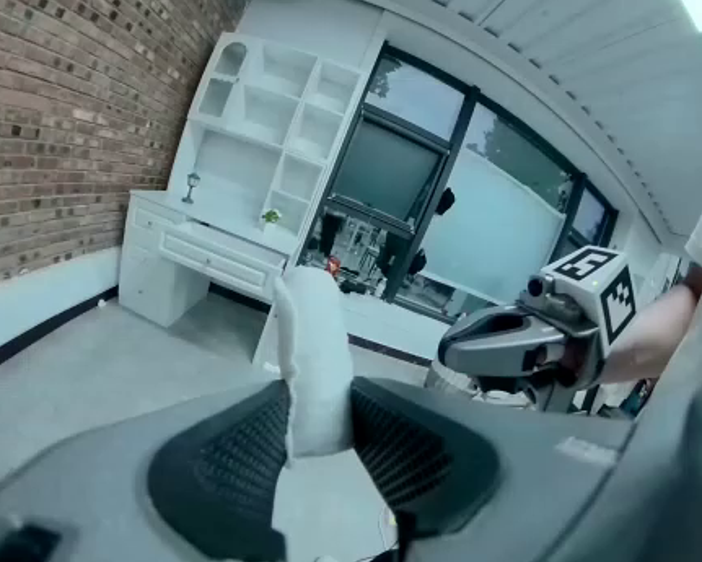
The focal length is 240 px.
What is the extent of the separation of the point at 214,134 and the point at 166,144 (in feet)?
1.197

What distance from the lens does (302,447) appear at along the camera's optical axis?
0.104 meters

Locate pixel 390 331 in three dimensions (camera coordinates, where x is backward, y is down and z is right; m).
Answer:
(-2.123, 0.434, 0.339)

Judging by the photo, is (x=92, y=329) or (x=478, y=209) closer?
(x=92, y=329)

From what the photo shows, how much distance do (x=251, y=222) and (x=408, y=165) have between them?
143.2 cm

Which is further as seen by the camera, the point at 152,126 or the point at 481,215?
the point at 481,215

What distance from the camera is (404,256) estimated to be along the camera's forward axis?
2.219 metres

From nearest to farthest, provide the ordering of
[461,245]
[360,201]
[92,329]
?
[92,329] → [360,201] → [461,245]

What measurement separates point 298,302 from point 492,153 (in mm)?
2717

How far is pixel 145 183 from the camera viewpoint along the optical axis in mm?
1185

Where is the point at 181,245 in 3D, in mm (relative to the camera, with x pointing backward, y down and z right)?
(-864, -144, -699)

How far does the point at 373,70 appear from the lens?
1668 millimetres

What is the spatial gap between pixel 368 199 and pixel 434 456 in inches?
85.01

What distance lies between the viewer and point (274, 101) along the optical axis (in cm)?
134.9

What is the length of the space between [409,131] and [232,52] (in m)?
1.491

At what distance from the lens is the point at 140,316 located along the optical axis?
119.2 centimetres

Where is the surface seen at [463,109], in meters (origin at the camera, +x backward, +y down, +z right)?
(-1.878, -1.504, 1.066)

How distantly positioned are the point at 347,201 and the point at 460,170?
109.1 cm

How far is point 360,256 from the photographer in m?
2.278

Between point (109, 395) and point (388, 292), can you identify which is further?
point (388, 292)

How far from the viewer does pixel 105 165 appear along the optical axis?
0.796 m

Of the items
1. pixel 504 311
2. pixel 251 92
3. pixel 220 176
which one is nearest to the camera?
pixel 504 311

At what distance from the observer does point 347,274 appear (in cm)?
230.4
